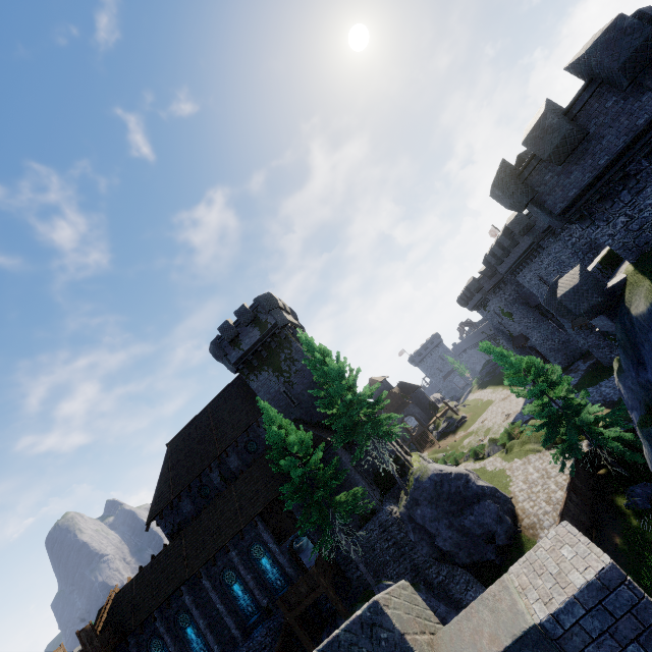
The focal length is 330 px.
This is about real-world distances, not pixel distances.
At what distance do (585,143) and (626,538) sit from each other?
18847 millimetres

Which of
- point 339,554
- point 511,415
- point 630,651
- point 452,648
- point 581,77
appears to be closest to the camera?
point 630,651

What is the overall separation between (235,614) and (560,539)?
29.4m

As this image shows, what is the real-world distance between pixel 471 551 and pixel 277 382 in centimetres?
1867

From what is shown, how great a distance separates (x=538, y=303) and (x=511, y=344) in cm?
1187

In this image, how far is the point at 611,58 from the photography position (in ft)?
35.2

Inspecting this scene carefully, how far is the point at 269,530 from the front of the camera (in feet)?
81.3

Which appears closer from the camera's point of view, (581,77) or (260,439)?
(581,77)

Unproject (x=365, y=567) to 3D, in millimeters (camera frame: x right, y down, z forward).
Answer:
(2448, 15099, 20344)

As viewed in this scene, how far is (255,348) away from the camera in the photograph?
99.2 feet

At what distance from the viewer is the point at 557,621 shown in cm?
325

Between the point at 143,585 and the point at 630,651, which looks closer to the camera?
the point at 630,651

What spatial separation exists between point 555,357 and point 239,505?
1743 inches

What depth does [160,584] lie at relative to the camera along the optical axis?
26.2 m

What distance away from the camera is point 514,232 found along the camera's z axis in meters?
31.4

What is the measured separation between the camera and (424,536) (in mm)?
20484

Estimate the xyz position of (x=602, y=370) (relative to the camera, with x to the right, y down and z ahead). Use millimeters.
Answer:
(29616, 4745, 34906)

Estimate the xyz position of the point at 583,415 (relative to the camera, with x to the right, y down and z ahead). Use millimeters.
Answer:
(14548, 5042, 18438)

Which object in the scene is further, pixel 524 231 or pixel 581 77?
pixel 524 231

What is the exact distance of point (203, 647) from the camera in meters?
24.5

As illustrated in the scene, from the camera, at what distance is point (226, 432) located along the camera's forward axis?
30.3 meters

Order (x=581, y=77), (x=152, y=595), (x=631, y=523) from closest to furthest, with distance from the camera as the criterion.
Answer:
(x=581, y=77) → (x=631, y=523) → (x=152, y=595)

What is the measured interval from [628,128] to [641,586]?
19074 mm
